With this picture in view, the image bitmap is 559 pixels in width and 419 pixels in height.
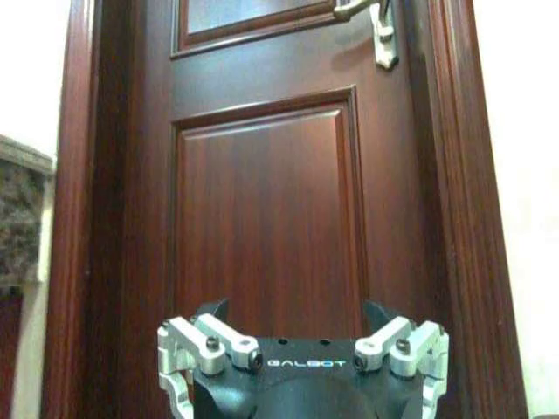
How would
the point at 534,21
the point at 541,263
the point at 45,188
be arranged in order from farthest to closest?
the point at 45,188 → the point at 534,21 → the point at 541,263

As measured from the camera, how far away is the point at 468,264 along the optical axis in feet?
1.471

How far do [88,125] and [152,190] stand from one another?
0.171 meters

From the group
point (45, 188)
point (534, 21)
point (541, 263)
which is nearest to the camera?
point (541, 263)

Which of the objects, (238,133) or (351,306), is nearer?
(351,306)

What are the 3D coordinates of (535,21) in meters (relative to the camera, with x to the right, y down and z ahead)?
(0.440, -0.252, 0.496)

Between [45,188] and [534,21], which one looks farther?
[45,188]

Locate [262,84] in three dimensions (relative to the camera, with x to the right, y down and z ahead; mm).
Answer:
(-50, -234, 685)

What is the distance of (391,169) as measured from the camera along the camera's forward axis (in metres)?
0.597

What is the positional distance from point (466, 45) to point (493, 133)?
121mm

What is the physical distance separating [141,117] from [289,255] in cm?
47.8

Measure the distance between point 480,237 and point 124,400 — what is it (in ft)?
2.514

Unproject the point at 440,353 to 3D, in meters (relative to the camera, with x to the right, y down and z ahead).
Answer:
(0.084, 0.056, 0.151)

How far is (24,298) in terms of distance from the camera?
59.6 cm

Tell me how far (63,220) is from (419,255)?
0.750m

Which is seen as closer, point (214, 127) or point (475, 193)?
point (475, 193)

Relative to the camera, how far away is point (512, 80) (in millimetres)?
488

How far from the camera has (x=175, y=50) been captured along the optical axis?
0.748 m

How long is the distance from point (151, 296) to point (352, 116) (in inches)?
22.01

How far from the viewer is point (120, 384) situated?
0.660 m

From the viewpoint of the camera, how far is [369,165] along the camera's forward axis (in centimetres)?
60.8

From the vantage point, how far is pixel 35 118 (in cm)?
65.6

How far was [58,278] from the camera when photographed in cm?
59.5
